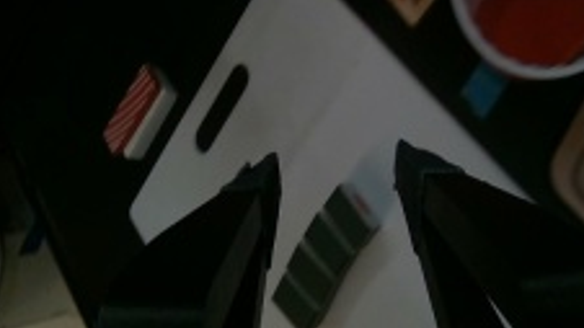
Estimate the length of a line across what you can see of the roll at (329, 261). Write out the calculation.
Physical size ≈ 4.1 cm
Endpoints: (299, 242), (347, 272)
Size in the image = √((347 - 299)² + (272 - 242)²) = 57 px
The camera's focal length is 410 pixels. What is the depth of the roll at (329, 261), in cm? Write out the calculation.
Distance = focal length × physical size / size in the image = 410 × 4.1 / 57 = 29.5 cm
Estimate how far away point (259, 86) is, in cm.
37.2
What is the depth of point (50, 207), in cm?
45.6
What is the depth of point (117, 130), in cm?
39.7
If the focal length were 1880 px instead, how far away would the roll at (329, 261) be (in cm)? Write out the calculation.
Distance = focal length × physical size / size in the image = 1880 × 4.1 / 57 = 135.2 cm
